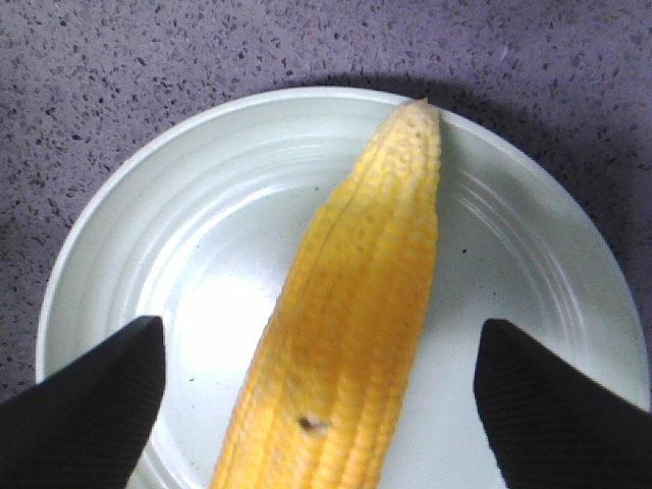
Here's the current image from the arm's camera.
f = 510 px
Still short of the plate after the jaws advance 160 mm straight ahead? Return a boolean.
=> false
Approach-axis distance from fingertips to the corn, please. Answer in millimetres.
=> about 9 mm
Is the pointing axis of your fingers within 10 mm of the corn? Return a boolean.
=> false
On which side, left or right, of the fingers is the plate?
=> left
